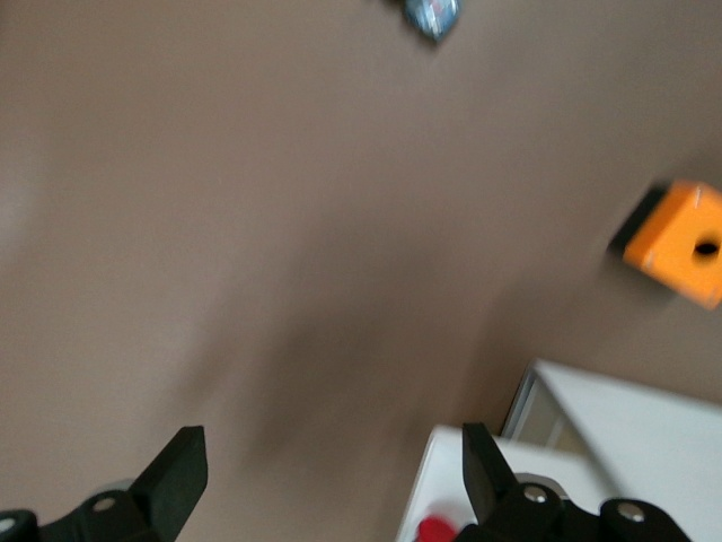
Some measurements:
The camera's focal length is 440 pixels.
### Distance of the spot at pixel (90, 271) from the lens? In meters, please. Just the number.
0.472

### Length of the straight line joining the spot at pixel (368, 38) and the spot at pixel (78, 365)? In meters, please. Just the number.
0.480

### Let me know the depth of the orange box. In meters, please. Just the number.
0.361

